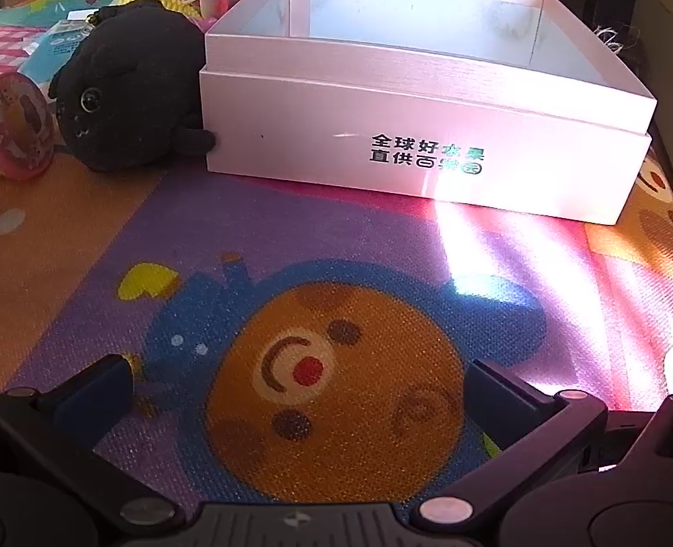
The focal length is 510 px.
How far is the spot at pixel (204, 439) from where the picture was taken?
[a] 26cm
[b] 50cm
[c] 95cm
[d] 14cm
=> [d] 14cm
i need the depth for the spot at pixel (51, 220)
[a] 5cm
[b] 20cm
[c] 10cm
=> [b] 20cm
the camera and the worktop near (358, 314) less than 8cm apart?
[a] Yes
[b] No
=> [b] No
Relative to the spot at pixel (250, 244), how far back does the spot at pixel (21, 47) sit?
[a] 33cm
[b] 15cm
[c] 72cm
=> [b] 15cm
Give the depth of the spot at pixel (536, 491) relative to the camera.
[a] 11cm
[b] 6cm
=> [b] 6cm
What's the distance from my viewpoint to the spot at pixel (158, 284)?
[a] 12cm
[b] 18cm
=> [b] 18cm
